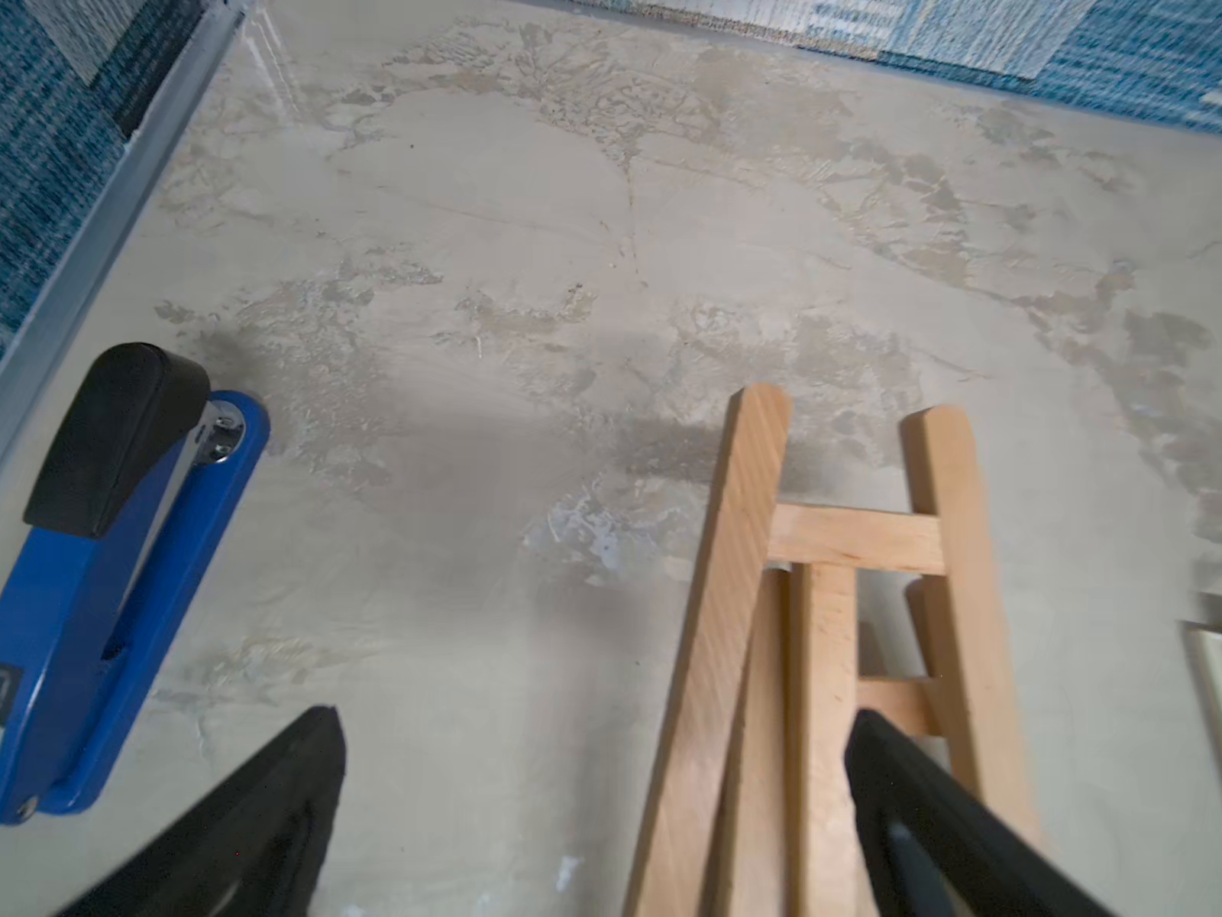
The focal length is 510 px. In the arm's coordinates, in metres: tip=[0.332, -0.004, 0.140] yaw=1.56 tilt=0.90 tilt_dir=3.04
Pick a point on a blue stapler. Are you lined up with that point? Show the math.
Blue stapler: at (158, 444)
Going straight down, the gripper lands at: (564, 714)
Offset right in the picture ≈ -0.149 m
Offset up in the picture ≈ 0.082 m
Picture right, in the arm's axes = (cos(yaw), sin(yaw)) = (cos(1.56), sin(1.56)) = (0.011, 1.000)
Picture up, in the arm's axes = (-sin(yaw), cos(yaw)) = (-1.000, 0.011)
Move = offset right × picture right + offset up × picture up = -0.149 × (0.011, 1.000) + 0.082 × (-1.000, 0.011) = (-0.084, -0.148) m
Target = tip + move = (0.332, -0.004) + (-0.084, -0.148) = (0.248, -0.152) m
Length of the move = √((-0.084)² + (-0.148)²) = 0.170 m
Lined up (within 0.02 m)? 0.170 ≥ 0.02, so no
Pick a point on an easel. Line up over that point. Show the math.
Easel: at (769, 692)
Going straight down, the gripper lands at: (564, 714)
Offset right in the picture ≈ 0.072 m
Offset up in the picture ≈ 0.007 m
Picture right, in the arm's axes = (cos(yaw), sin(yaw)) = (cos(1.56), sin(1.56)) = (0.011, 1.000)
Picture up, in the arm's axes = (-sin(yaw), cos(yaw)) = (-1.000, 0.011)
Move = offset right × picture right + offset up × picture up = 0.072 × (0.011, 1.000) + 0.007 × (-1.000, 0.011) = (-0.006, 0.072) m
Target = tip + move = (0.332, -0.004) + (-0.006, 0.072) = (0.326, 0.068) m
Length of the move = √((-0.006)² + 0.072²) = 0.072 m
Lined up already (within 0.02 m)? 0.072 ≥ 0.02, so no
